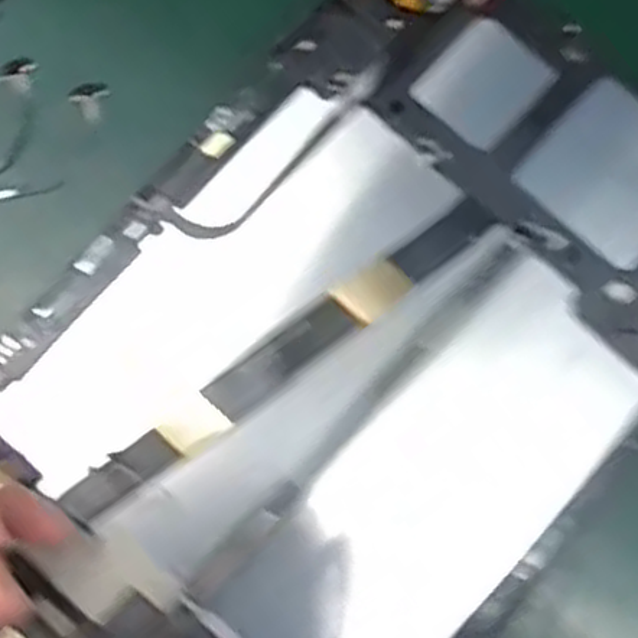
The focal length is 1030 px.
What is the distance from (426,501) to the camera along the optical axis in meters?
0.271

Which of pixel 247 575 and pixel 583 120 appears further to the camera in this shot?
pixel 583 120

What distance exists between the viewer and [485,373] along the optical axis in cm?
28.0

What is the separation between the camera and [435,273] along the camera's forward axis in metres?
0.290

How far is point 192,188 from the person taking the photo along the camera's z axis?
29.9cm

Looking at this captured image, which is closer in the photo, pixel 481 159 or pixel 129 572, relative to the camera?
pixel 129 572

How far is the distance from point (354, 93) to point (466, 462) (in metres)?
0.111

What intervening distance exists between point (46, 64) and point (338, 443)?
0.155 metres

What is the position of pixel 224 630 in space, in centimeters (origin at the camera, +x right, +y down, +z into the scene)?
(-2.5, 8.3, 26.7)

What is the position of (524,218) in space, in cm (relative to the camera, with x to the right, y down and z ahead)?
(5.8, -2.8, 29.3)

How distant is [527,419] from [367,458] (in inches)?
1.78

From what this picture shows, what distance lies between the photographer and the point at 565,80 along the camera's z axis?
304 mm

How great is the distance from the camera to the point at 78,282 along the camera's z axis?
29.2 cm

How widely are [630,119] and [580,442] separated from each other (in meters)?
0.094

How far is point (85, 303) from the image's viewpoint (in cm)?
29.4

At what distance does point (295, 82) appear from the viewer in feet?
0.990

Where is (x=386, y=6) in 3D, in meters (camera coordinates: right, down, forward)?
(0.019, -0.090, 0.305)

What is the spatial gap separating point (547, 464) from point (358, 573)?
5.9 centimetres

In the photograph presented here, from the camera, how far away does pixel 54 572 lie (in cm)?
27.1

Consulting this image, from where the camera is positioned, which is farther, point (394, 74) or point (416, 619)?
point (394, 74)

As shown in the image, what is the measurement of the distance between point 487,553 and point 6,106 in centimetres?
20.1
